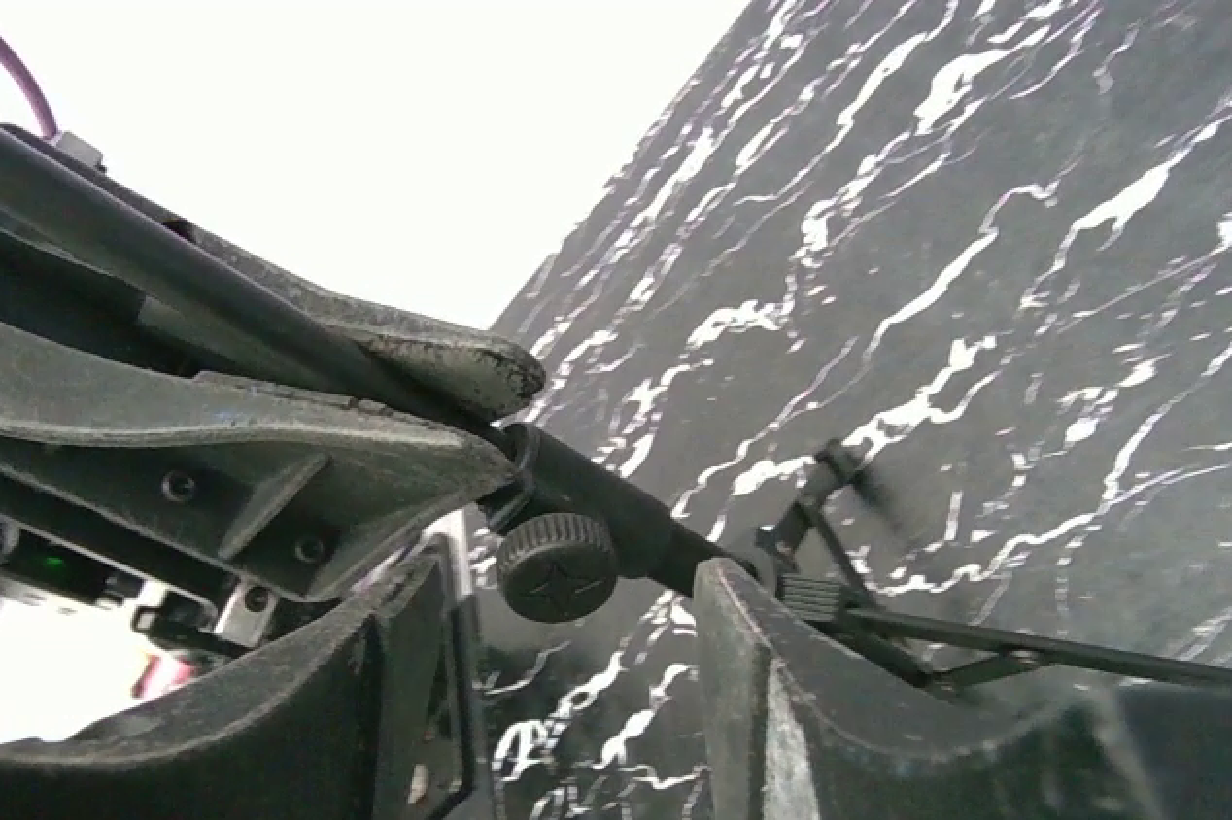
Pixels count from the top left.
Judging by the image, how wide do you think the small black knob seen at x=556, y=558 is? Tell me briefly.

About 20 millimetres.

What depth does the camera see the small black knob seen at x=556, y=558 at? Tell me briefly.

145 millimetres from the camera.

